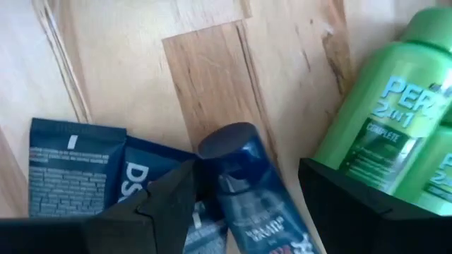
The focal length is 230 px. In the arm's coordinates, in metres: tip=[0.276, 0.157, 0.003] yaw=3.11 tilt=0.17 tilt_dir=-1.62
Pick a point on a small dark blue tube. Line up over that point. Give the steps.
Small dark blue tube: pixel (246, 184)
Where the gripper would land: (252, 166)
Offset right in the picture ≈ -0.004 m
Offset up in the picture ≈ -0.003 m
Picture right, in the arm's axes = (cos(yaw), sin(yaw)) = (cos(3.11), sin(3.11)) = (-1.000, 0.032)
Picture up, in the arm's axes = (-sin(yaw), cos(yaw)) = (-0.032, -1.000)
Move = offset right × picture right + offset up × picture up = -0.004 × (-1.000, 0.032) + (-0.003) × (-0.032, -1.000) = (0.004, 0.003) m
New position = tip + move = (0.276, 0.157) + (0.004, 0.003) = (0.280, 0.160) m
Distance to move = √(0.004² + 0.003²) = 0.005 m
Lined up before the move (within 0.02 m)? 0.005 < 0.02, so yes
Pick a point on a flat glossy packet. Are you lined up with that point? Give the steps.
Flat glossy packet: pixel (74, 166)
Where the gripper would land: (252, 166)
Offset right in the picture ≈ -0.083 m
Offset up in the picture ≈ 0.000 m
Picture right, in the arm's axes = (cos(yaw), sin(yaw)) = (cos(3.11), sin(3.11)) = (-1.000, 0.032)
Picture up, in the arm's axes = (-sin(yaw), cos(yaw)) = (-0.032, -1.000)
Move = offset right × picture right + offset up × picture up = -0.083 × (-1.000, 0.032) + 0.000 × (-0.032, -1.000) = (0.083, -0.003) m
New position = tip + move = (0.276, 0.157) + (0.083, -0.003) = (0.359, 0.154) m
Distance to move = √(0.083² + (-0.003)²) = 0.083 m
Lined up (within 0.02 m)? 0.083 ≥ 0.02, so no
